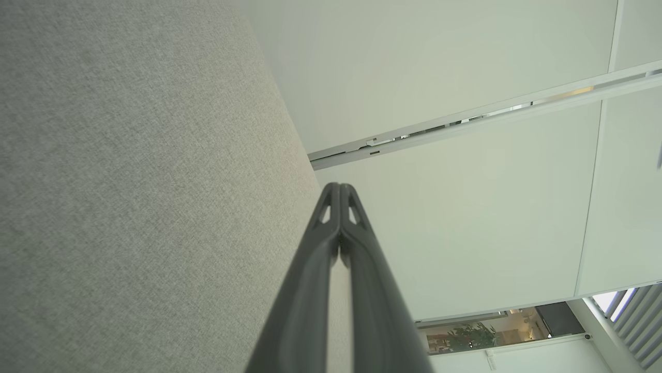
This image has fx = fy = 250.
[request] I'm wondering how far pixel (273,253) is from pixel (418,99). I need it in centimetres. Number only.
[reply] 62
[request] I want to know how far pixel (88,32) is from pixel (542,119). I need it in centimetres. Number only.
[reply] 95
[request] Between pixel (339,360) and pixel (181,37), how far is it, in centimetres? Number only.
[reply] 48
